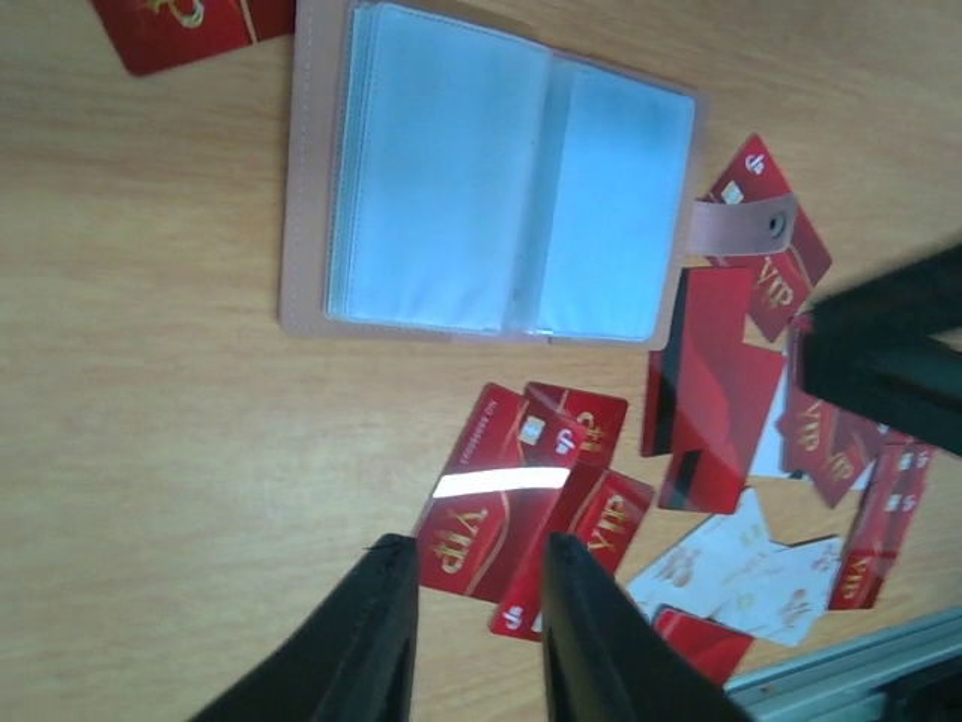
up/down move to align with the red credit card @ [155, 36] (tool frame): 3.2 inches up
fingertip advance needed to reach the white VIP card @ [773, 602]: 6.7 inches
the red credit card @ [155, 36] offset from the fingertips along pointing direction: 4.2 inches
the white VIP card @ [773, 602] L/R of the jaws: right
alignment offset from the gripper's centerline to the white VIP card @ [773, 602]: 6.6 inches right and 7.9 inches down
